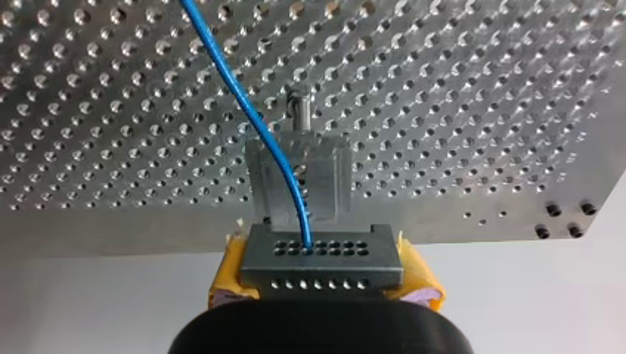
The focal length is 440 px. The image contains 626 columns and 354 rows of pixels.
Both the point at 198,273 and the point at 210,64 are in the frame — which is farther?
the point at 198,273

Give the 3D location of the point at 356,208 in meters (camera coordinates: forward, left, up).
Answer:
(0.372, -0.035, -0.016)

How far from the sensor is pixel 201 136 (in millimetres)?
312

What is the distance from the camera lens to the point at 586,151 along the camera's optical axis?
0.335m

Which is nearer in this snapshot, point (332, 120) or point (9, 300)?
point (332, 120)

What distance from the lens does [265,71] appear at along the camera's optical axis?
0.280 m

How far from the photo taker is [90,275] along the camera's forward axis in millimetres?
427

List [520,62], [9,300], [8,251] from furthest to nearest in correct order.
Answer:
[9,300], [8,251], [520,62]

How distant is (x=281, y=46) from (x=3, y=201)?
0.257 m

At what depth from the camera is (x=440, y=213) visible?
379mm

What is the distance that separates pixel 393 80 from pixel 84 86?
0.643 feet

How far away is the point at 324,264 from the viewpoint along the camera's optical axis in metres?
0.112

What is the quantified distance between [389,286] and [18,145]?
30.7 centimetres

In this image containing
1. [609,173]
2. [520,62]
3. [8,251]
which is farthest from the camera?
[8,251]

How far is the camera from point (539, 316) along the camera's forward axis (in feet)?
1.736

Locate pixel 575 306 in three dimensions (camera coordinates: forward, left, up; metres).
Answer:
(0.519, -0.302, -0.136)

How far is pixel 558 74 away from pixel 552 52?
1.8cm

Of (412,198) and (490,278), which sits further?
(490,278)

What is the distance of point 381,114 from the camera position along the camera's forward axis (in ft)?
0.999

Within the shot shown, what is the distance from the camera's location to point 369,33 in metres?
0.264

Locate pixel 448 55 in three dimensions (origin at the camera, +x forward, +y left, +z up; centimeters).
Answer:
(27.7, -8.3, 8.3)

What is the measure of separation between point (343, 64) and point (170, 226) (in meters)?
0.204

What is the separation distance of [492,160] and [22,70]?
0.326 meters
